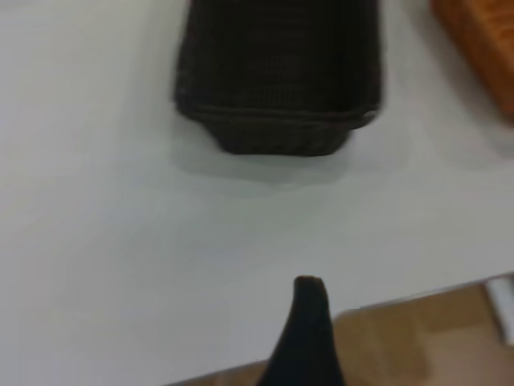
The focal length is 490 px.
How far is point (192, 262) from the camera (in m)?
0.494
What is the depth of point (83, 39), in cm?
61.8
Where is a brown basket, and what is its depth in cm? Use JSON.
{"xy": [479, 24], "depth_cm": 54.5}
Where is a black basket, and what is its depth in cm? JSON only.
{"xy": [279, 76], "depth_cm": 59.7}
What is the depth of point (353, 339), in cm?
133.7
